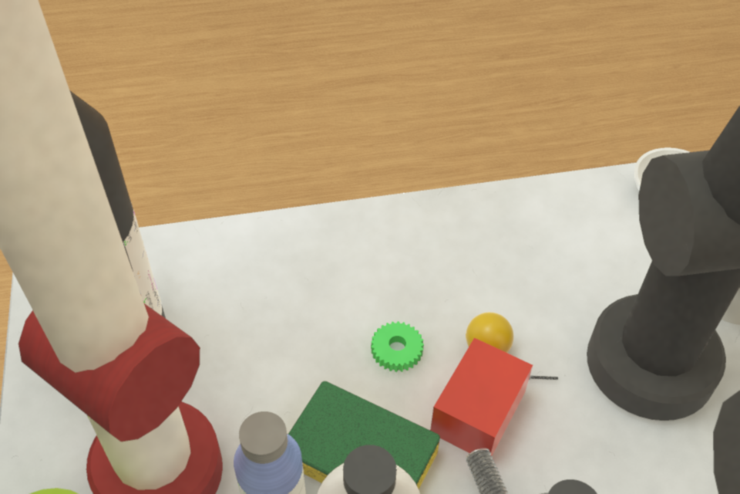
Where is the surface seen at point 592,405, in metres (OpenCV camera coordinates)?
(0.181, 0.129, 0.702)

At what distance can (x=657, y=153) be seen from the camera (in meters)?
0.858

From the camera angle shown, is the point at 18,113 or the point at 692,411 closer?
the point at 18,113

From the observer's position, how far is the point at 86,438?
2.224ft

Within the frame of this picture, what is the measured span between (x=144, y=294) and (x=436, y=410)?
0.239 m

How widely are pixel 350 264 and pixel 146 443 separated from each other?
11.14 inches

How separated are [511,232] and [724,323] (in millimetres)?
203

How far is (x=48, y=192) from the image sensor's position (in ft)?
1.249

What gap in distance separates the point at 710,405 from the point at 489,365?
18.9 centimetres

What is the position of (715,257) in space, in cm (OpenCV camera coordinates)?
(21.8, 0.7, 54.3)

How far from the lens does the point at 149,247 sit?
0.802 metres

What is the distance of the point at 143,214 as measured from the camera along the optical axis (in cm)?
183.2

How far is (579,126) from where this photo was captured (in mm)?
2021

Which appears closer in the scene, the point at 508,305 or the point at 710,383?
the point at 710,383

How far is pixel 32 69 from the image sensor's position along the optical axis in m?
0.340

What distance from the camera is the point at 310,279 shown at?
30.72 inches
